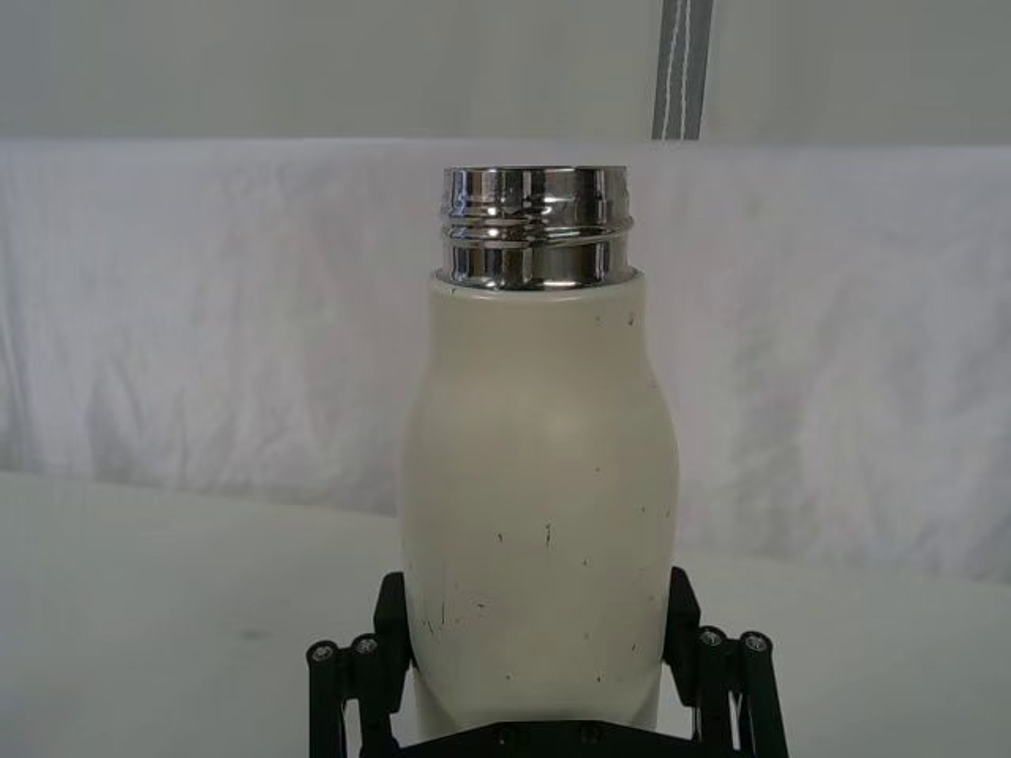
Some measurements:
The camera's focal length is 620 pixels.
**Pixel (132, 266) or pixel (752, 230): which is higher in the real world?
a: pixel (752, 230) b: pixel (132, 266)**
a

